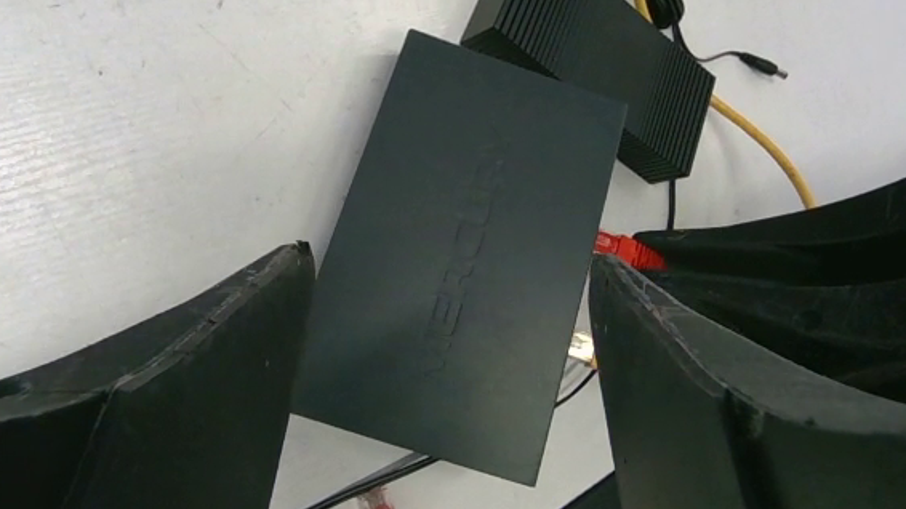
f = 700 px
How far must the fingertips go to be at the larger black power brick at (557, 24) (cm)?
=> about 20.9 cm
